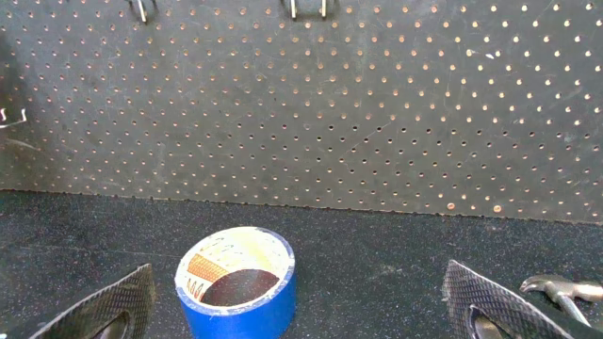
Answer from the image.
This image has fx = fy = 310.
Question: Packing a shelf left to right in the order shown in the photo, does the tape roll at (236, 273) go in before or after the hammer at (562, 290)?
Answer: Before

Question: If a box is put right beside the hammer at (562, 290) on its right-hand side in the picture, is it horizontally closer to the tape roll at (236, 273) than the hammer at (562, 290) is?
Answer: No

Question: Which side edge, right or left, would the pegboard at (407, 106) leave the frame through if it took the longest horizontal path out?
Answer: Left

